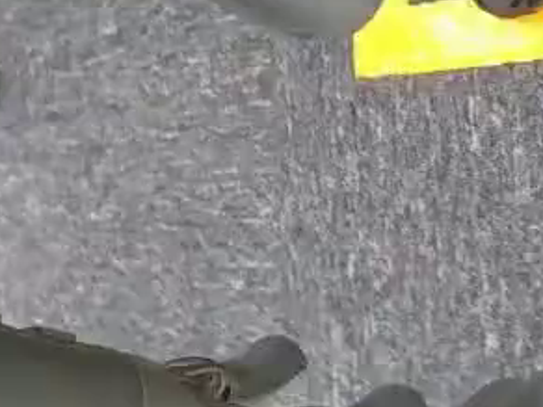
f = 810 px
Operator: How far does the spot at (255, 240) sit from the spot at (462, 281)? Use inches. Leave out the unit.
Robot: 10
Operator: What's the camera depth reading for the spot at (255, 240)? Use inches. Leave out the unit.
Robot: 35
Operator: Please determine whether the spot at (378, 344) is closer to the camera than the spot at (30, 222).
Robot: Yep
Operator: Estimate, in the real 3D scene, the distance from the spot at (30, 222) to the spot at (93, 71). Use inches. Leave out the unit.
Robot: 9
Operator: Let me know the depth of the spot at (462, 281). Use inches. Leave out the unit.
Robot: 29
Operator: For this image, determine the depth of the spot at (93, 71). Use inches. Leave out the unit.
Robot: 41
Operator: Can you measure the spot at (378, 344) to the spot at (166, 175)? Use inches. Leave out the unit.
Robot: 13
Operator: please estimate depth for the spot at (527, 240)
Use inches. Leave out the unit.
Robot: 27
